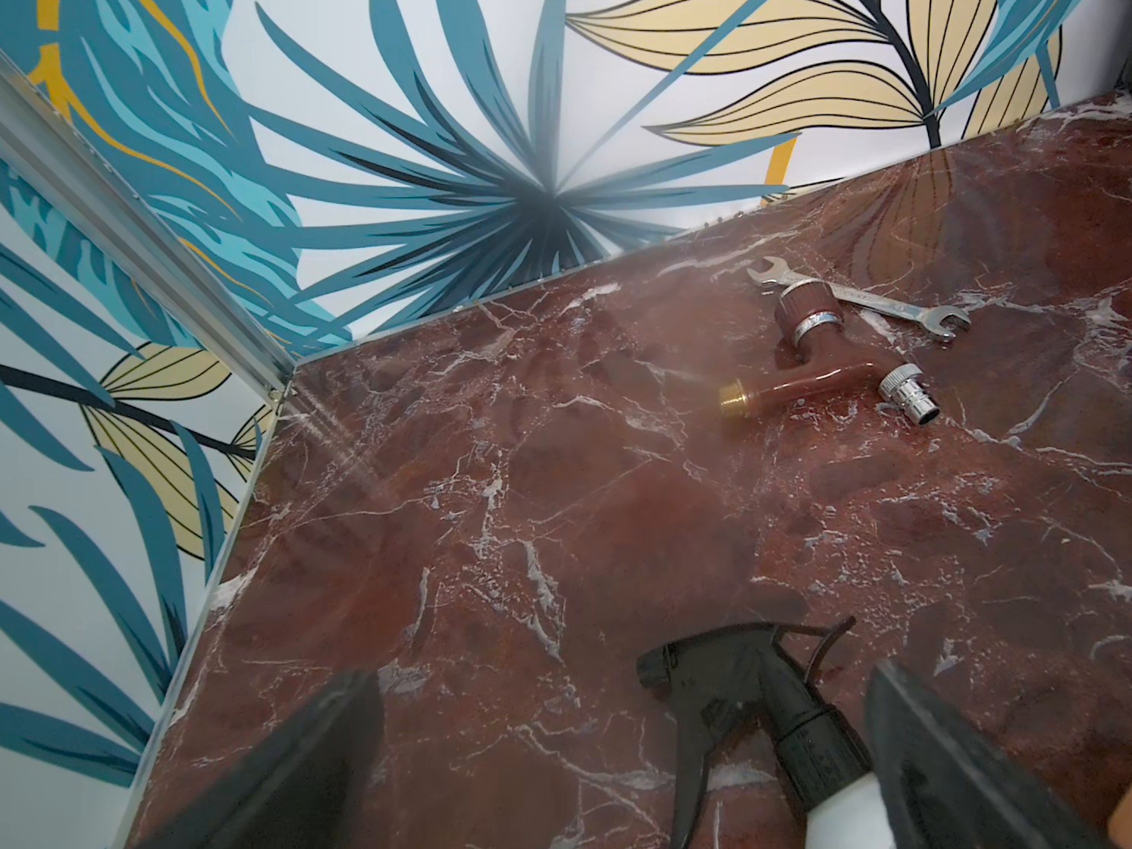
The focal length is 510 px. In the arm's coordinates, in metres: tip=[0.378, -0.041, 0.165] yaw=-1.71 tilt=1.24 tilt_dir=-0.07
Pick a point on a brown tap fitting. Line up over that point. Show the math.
Brown tap fitting: at (840, 366)
Where the gripper would land: (696, 804)
Gap right in the image ~ 0.106 m
Gap up in the image ~ 0.189 m
Image right, in the arm's axes = (cos(yaw), sin(yaw)) = (cos(-1.71), sin(-1.71)) = (-0.139, -0.990)
Image up, in the arm's axes = (-sin(yaw), cos(yaw)) = (0.990, -0.139)
Move = gap right * image right + gap up * image up = 0.106 * (-0.139, -0.990) + 0.189 * (0.990, -0.139) = (0.172, -0.131) m
Goal = tip + move = (0.378, -0.041) + (0.172, -0.131) = (0.550, -0.172) m
Length of the move = sqrt(0.172**2 + (-0.131)**2) = 0.216 m
Lined up before moving (within 0.02 m)? 0.216 >= 0.02, so no
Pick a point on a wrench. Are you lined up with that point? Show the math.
Wrench: at (880, 306)
Where the gripper would land: (696, 804)
Gap right in the image ~ 0.150 m
Gap up in the image ~ 0.248 m
Image right, in the arm's axes = (cos(yaw), sin(yaw)) = (cos(-1.71), sin(-1.71)) = (-0.139, -0.990)
Image up, in the arm's axes = (-sin(yaw), cos(yaw)) = (0.990, -0.139)
Move = gap right * image right + gap up * image up = 0.150 * (-0.139, -0.990) + 0.248 * (0.990, -0.139) = (0.225, -0.183) m
Goal = tip + move = (0.378, -0.041) + (0.225, -0.183) = (0.603, -0.224) m
Length of the move = sqrt(0.225**2 + (-0.183)**2) = 0.290 m
Lined up (within 0.02 m)? 0.290 >= 0.02, so no
